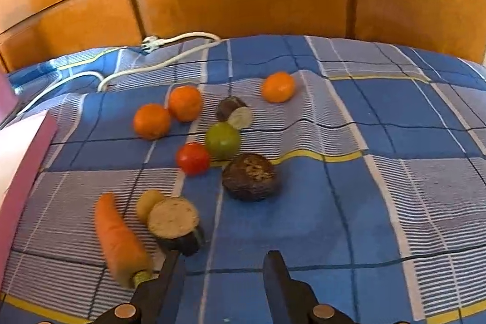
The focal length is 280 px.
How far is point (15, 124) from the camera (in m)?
0.318
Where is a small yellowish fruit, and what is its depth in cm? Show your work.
Position in the image: (149, 205)
Endpoints: (137, 217), (159, 190)
Size in pixels = sqrt((159 - 137)^2 + (217 - 190)^2) = 35 px
True size ≈ 2.6 cm
Distance = focal length * true size / size in pixels = 280 * 2.6 / 35 = 20.8 cm
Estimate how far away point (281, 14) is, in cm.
42.5
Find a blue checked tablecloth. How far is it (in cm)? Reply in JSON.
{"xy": [388, 193], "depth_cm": 19.5}
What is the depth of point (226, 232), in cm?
19.8
